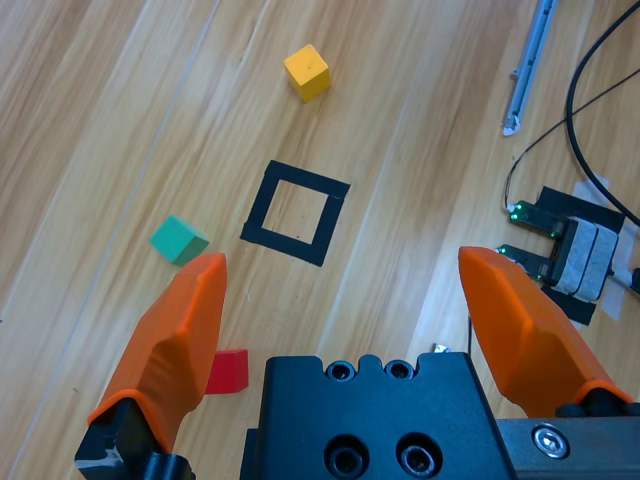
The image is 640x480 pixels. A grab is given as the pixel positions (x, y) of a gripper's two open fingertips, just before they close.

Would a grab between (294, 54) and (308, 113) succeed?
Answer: Yes

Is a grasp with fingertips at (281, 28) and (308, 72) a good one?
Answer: No

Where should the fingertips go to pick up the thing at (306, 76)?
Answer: [[287, 93], [329, 65]]

